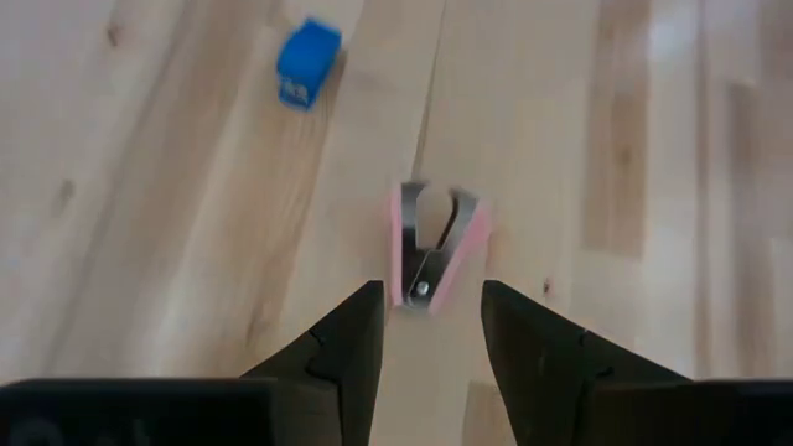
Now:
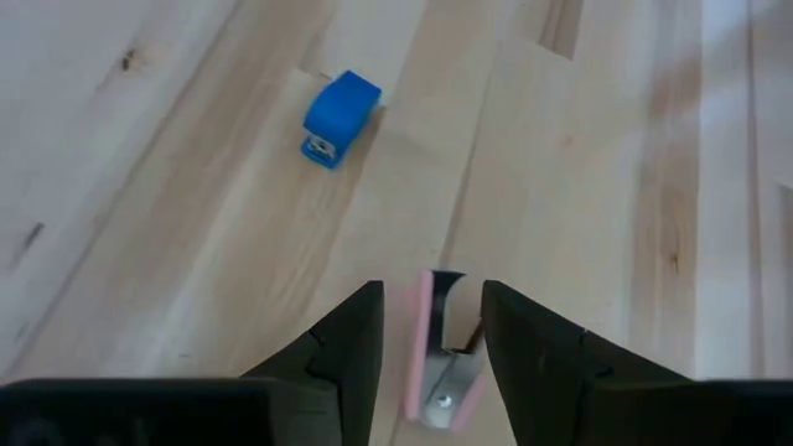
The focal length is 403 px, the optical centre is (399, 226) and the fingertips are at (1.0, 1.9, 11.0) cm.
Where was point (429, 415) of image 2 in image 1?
[411, 302]
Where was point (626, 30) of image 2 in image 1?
out of view
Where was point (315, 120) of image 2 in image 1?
[287, 66]
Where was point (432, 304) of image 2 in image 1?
[403, 210]
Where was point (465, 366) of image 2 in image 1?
[437, 259]
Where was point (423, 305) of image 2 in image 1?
[395, 212]
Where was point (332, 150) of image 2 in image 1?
[305, 93]
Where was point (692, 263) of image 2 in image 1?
[642, 169]
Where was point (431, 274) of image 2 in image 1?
[400, 186]
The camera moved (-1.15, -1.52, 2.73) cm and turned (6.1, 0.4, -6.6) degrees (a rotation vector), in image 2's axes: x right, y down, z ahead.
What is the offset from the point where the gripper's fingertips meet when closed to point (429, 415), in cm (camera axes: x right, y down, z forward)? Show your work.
Same point in image 1: (411, 302)
Lens distortion: small
Corrected for the turn = (411, 302) rotated by (-6.1, -0.4, 6.6) degrees = (397, 348)
Parallax in y = 348 − 415 = -67 px
Pixels from centre = 348 − 226 = 122 px
Depth = (focal length × move down − pixels from centre × move ahead) / parallax = (403 × (-1.52) − 122 × 2.73) / (-67) = (-612.56 − 333.06) / (-67) = -945.62 / (-67) = 14.1 cm
Right of the camera = (x − centre x) × depth / focal length = (429 − 399) × 14.1 / 403 = 1.0 cm
Down from the camera = (y − centre y) × depth / focal length = (415 − 226) × 14.1 / 403 = 6.6 cm
Offset = (right, down, depth) − fingertips = (1.0, 6.6, 14.1) − (1.0, 1.9, 11.0) = (0.0, 4.7, 3.1) cm
Between the fingers? no
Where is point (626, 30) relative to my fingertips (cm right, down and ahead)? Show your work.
Same point in image 1: out of view, so can't triangulate
Estimated depth ≈ 24.6 cm
Right of the camera ≈ 14.1 cm
Down from the camera ≈ -12.2 cm
Offset = (right, down, depth) − fingertips = (14.1, -12.2, 24.6) − (1.0, 1.9, 11.0) = (13.1, -14.1, 13.6) cm
Between the fingers? no
